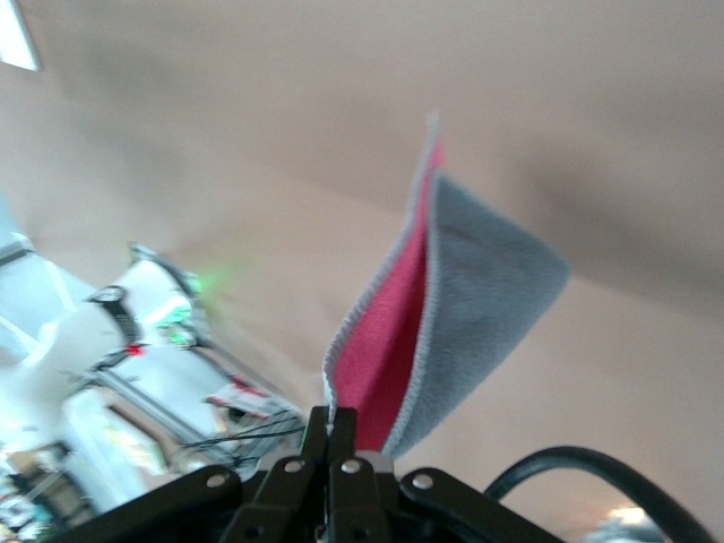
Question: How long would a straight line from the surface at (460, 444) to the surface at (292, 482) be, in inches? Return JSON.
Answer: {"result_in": 26.4}

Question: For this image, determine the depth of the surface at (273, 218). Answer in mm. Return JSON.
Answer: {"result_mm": 675}

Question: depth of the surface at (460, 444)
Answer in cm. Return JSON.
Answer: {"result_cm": 71.5}

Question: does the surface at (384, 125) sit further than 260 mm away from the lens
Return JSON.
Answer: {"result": true}

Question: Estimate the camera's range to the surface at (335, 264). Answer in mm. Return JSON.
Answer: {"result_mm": 655}

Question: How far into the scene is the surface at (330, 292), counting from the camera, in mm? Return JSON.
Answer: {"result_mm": 692}

